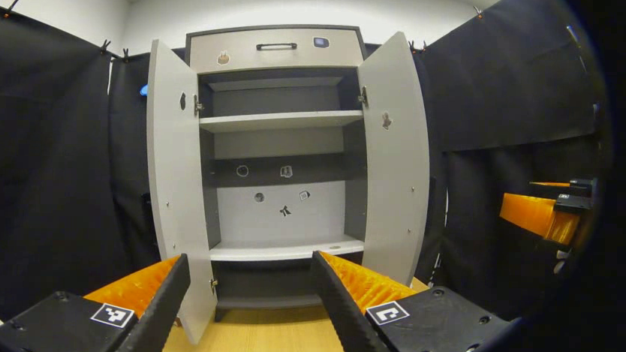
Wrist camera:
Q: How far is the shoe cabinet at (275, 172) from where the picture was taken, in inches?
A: 33
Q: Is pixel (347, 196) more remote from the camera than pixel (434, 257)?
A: nope
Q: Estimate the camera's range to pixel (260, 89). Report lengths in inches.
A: 31
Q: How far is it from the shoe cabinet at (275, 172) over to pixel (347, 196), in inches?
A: 11
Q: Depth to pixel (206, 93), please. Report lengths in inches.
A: 26
